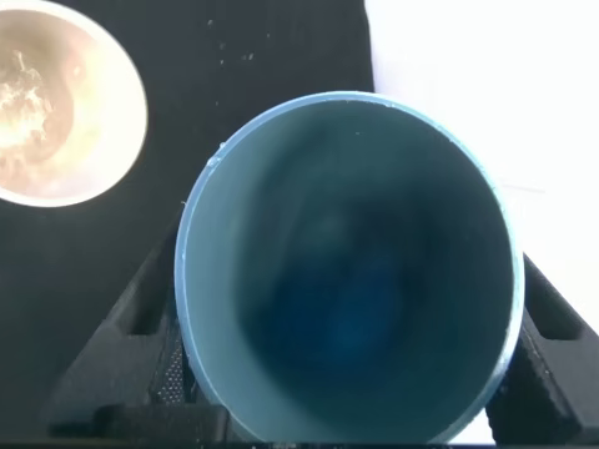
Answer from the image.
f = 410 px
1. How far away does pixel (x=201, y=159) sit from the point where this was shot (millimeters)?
The depth is 344 millimeters.
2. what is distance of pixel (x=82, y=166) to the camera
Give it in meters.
It's roughly 0.20 meters from the lens.
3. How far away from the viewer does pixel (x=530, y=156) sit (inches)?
It's roughly 18 inches from the lens.
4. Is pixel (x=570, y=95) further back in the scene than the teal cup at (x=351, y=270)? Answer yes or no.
Yes.
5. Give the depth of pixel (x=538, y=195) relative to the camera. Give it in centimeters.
Pixel (x=538, y=195) sits about 48 centimeters away.
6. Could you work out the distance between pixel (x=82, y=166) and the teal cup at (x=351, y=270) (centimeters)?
Best guess: 15 centimeters.
